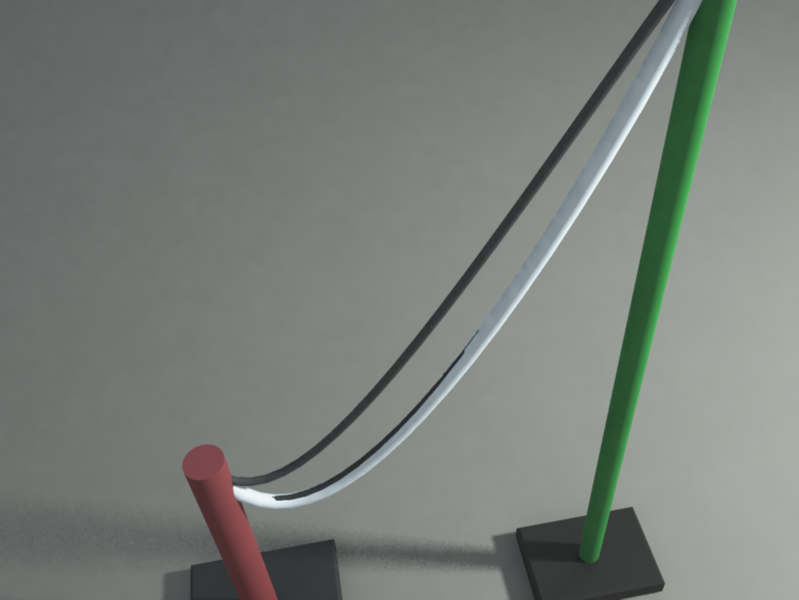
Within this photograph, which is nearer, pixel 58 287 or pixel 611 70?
pixel 611 70

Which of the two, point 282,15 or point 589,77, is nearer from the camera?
point 589,77

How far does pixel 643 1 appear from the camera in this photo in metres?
1.092

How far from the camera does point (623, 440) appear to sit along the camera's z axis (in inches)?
16.74

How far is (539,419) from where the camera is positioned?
0.620m

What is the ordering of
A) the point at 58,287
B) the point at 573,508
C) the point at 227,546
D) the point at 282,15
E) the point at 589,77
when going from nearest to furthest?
the point at 227,546, the point at 573,508, the point at 58,287, the point at 589,77, the point at 282,15

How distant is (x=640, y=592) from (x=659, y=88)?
622mm

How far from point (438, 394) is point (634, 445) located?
0.280m

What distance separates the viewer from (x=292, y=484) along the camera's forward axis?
0.592 metres

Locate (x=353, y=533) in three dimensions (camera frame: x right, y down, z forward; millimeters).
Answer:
(-32, 162, 562)

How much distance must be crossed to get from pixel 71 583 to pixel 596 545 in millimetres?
350

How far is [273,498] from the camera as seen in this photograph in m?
0.418

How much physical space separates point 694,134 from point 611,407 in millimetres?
167

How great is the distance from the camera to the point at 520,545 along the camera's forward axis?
0.537 metres

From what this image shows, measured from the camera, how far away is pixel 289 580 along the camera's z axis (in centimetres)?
52.4

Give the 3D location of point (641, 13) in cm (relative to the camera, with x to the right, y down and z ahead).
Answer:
(32.0, -37.8, 106.7)

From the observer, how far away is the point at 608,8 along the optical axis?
1.082 m

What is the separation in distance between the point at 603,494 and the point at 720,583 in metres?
0.130

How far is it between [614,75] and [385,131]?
2.136 feet

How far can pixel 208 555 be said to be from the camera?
55.7 cm

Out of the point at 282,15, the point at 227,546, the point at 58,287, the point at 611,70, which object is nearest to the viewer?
the point at 611,70

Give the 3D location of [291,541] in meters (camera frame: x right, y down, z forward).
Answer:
(-0.075, 0.167, 0.560)
